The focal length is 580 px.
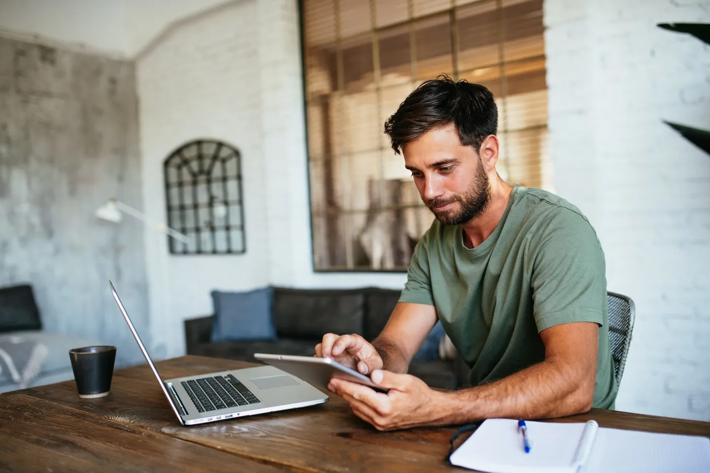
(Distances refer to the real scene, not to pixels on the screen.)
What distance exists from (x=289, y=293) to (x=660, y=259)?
243 centimetres

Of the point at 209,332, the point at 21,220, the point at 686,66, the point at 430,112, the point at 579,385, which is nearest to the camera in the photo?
the point at 579,385

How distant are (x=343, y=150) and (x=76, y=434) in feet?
10.9

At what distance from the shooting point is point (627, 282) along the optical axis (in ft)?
9.87

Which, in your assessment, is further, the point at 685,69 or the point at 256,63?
the point at 256,63

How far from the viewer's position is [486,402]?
3.62ft

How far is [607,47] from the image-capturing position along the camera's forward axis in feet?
9.93

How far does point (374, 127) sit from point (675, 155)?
195 centimetres

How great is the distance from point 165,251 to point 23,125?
5.37 feet

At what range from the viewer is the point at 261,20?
4.45 meters

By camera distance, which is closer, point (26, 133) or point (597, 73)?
point (597, 73)

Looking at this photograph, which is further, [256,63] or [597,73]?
[256,63]

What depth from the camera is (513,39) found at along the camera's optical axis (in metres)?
3.49

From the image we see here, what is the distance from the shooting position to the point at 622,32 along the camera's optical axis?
298 cm

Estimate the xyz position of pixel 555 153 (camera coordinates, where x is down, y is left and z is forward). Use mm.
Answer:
(-441, -1065, 3092)

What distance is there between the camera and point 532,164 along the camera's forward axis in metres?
3.42

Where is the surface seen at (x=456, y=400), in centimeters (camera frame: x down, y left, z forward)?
(31, -19, 109)

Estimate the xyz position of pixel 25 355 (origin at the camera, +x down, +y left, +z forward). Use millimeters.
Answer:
(793, 2191, 3875)

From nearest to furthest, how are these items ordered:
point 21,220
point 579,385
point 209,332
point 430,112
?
point 579,385 < point 430,112 < point 209,332 < point 21,220

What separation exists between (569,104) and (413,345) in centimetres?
196

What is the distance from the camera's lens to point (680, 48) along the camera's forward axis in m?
2.84

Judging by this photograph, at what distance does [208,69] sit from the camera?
17.1 ft

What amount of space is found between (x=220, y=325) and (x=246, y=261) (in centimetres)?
100
